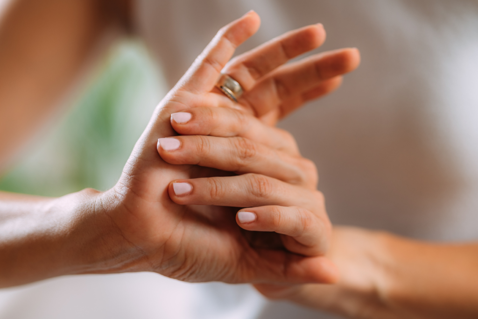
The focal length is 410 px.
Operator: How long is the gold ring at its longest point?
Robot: Approximately 19 mm.
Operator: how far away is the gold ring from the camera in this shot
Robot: Approximately 284 mm.
